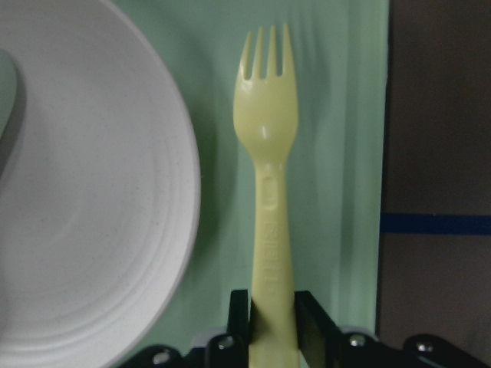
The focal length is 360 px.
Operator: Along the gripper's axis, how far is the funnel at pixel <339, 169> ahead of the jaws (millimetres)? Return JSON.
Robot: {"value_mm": null}
Operator: how far to strafe and how far to raise or lower to aim at the fork at pixel <268, 153>
Use millimetres. Return JSON. Positive means right and up.
Robot: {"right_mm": -2, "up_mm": 71}
